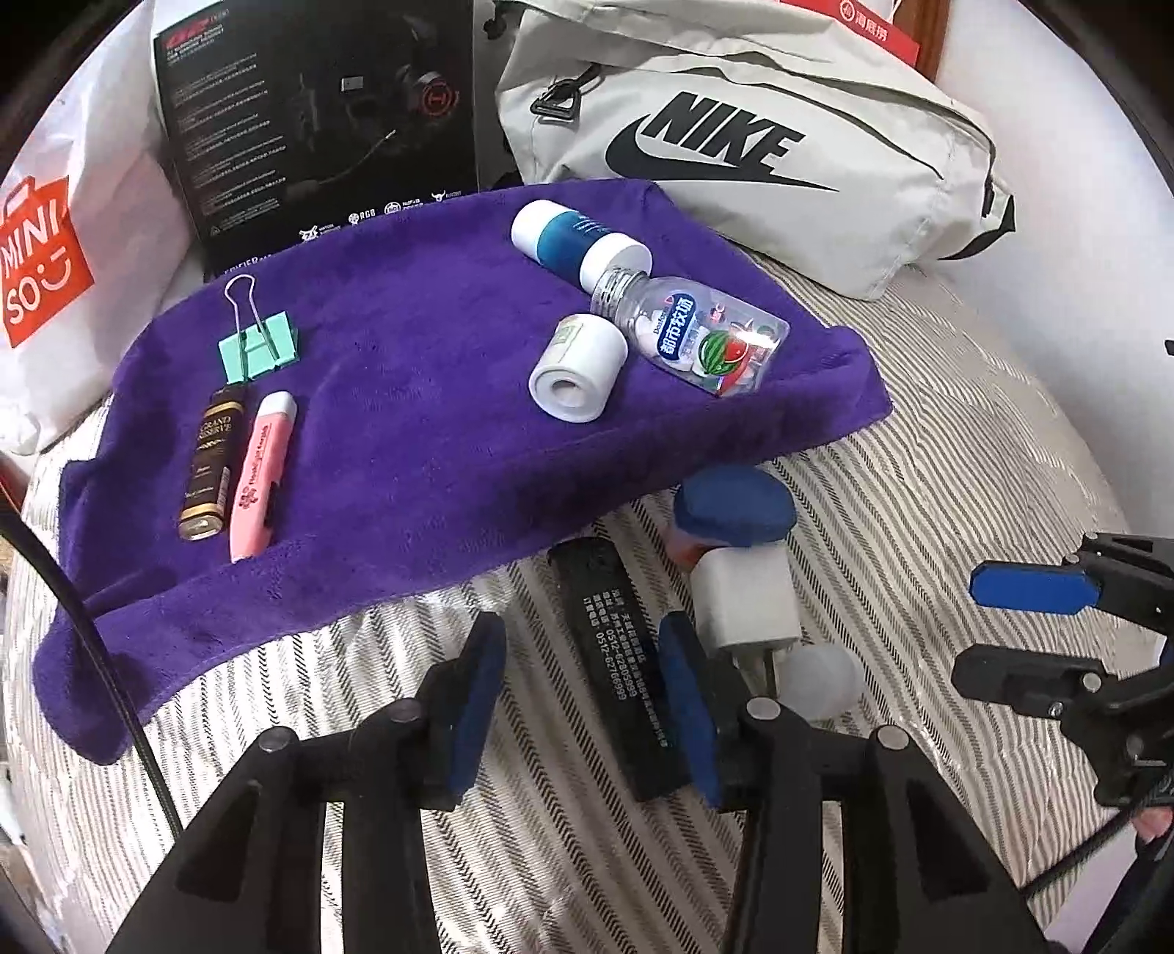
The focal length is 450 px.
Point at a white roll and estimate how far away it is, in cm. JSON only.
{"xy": [578, 368], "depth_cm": 14.6}
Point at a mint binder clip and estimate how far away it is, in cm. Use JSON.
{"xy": [259, 346], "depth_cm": 16.9}
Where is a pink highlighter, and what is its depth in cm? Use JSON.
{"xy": [261, 474], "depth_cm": 13.5}
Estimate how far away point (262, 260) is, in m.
0.18
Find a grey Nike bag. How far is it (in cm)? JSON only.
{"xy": [734, 140], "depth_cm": 19.1}
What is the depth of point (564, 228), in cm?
19.1
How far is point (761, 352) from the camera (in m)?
0.15
